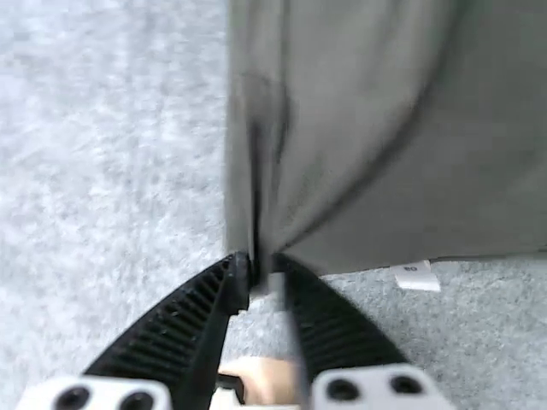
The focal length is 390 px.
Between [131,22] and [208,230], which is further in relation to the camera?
[208,230]

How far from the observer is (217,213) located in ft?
0.623

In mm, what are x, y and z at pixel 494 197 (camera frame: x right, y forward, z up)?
(103, 174, 2)

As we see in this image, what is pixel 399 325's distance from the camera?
0.210 meters

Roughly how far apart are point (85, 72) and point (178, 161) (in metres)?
0.055

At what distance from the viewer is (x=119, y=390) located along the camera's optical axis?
0.233 ft

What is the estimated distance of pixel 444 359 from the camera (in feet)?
0.711

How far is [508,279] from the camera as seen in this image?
202 millimetres

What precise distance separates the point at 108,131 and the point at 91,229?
1.99 inches

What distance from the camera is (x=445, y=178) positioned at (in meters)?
0.172

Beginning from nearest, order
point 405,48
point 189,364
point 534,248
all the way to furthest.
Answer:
point 189,364, point 405,48, point 534,248

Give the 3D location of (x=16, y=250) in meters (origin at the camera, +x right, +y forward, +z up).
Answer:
(-0.126, 0.198, -0.025)

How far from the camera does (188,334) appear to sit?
0.093 metres

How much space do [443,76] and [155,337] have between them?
14.6cm

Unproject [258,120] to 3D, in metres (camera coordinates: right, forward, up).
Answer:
(-0.002, 0.163, 0.034)

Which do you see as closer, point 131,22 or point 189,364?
point 189,364

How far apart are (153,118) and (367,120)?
0.094 meters

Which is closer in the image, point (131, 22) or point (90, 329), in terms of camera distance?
point (131, 22)

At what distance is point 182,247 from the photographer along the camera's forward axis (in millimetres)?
196

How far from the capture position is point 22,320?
0.694 feet

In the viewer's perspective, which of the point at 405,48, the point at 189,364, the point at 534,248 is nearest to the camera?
the point at 189,364

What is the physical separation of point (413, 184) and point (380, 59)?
0.056 metres

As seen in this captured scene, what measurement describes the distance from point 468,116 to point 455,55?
26 mm
